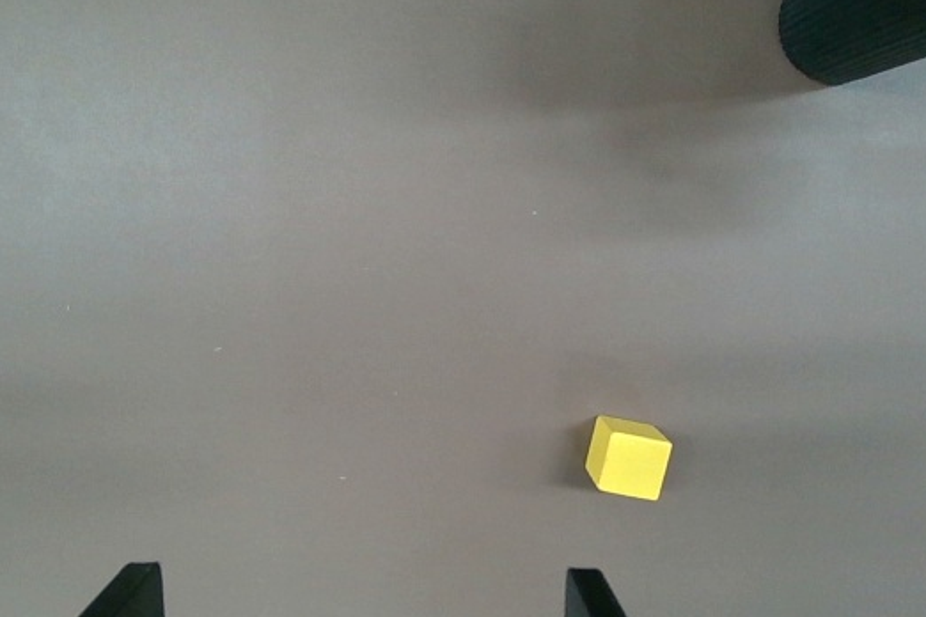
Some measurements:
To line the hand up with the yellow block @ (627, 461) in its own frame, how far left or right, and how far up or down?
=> right: 7.0 inches, down: 3.2 inches
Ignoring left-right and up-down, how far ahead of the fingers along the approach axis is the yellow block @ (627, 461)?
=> approximately 14.2 inches
